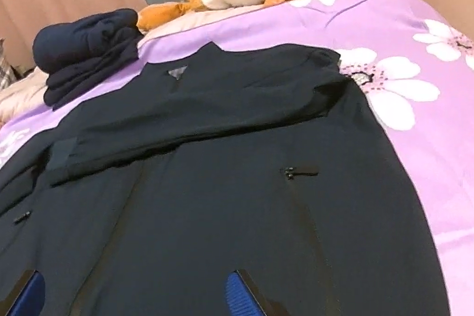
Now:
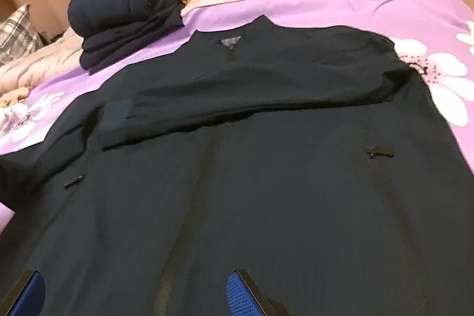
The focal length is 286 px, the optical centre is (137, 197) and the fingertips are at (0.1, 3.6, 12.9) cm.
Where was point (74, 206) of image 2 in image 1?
[19, 241]
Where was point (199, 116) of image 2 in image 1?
[131, 151]
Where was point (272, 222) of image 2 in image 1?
[177, 250]
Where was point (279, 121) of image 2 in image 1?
[203, 150]
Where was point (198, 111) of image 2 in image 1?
[130, 146]
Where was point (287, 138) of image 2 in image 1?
[206, 167]
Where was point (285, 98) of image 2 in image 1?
[212, 126]
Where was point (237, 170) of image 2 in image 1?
[155, 201]
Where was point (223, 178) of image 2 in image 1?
[141, 210]
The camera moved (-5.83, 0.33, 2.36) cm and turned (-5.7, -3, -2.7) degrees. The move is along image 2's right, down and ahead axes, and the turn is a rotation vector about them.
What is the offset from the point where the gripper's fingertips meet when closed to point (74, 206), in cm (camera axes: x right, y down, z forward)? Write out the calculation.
Match in image 1: (19, 241)
Lens distortion: too large to triangulate
Estimated depth ≈ 31.4 cm
Right of the camera ≈ -7.1 cm
Down from the camera ≈ 1.0 cm
Offset = (right, down, depth) - fingertips = (-7.1, 1.0, 31.4) - (0.1, 3.6, 12.9) = (-7.2, -2.6, 18.5) cm
If I closed now, would that point be between the fingertips? no
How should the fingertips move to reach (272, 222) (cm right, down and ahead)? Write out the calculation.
Match in image 1: (177, 250)
Lens distortion: too large to triangulate
Estimated depth ≈ 19.1 cm
Right of the camera ≈ 9.8 cm
Down from the camera ≈ 1.8 cm
Offset = (right, down, depth) - fingertips = (9.8, 1.8, 19.1) - (0.1, 3.6, 12.9) = (9.7, -1.8, 6.2) cm
If I closed now, would that point be between the fingertips? no
